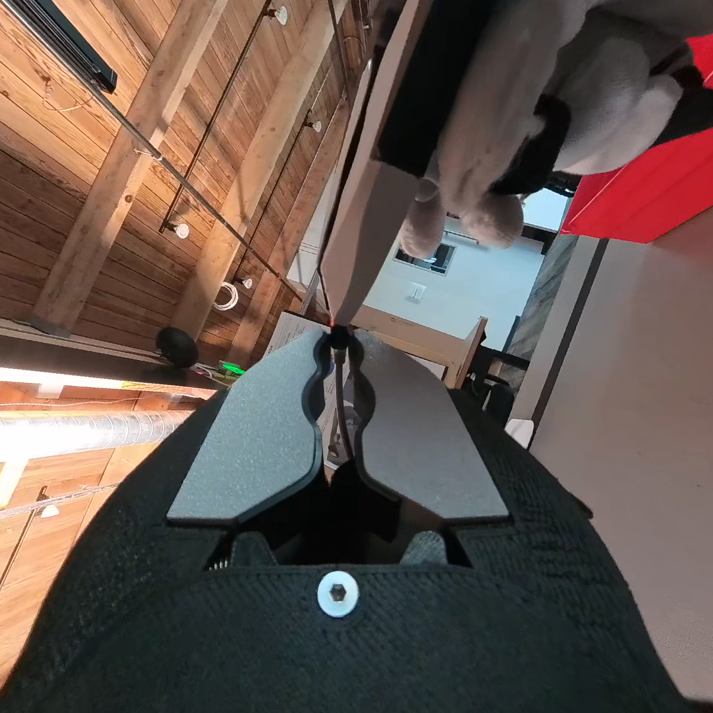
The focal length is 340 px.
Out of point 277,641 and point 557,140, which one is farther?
point 557,140

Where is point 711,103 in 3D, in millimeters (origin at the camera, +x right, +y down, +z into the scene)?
(108, -77, 111)

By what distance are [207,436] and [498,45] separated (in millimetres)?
113

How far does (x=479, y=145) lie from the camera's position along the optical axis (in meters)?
0.087

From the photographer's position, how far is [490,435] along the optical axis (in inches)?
3.23

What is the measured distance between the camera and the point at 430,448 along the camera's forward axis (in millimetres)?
78

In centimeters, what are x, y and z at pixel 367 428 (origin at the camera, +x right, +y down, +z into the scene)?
(0.2, 1.7, 8.3)

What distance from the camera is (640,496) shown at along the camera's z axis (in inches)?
11.69

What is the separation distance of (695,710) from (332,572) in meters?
0.283

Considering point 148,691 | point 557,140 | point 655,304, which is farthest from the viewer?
point 655,304

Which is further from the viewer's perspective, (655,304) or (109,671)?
(655,304)

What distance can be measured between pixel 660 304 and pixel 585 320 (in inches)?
7.55

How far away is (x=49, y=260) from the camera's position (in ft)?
7.244

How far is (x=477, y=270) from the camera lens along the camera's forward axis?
4.971 m

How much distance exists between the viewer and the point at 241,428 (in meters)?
0.081

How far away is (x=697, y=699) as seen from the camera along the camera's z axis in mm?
195

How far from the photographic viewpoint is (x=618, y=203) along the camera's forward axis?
39.1 centimetres

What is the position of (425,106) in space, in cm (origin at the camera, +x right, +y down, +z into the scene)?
(1.6, -5.8, 8.1)

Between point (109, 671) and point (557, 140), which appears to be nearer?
point (109, 671)

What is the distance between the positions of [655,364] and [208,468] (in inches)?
16.80

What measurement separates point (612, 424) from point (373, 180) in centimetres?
40.9

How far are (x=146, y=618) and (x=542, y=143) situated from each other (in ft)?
0.451

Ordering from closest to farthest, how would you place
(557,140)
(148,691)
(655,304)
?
(148,691) < (557,140) < (655,304)
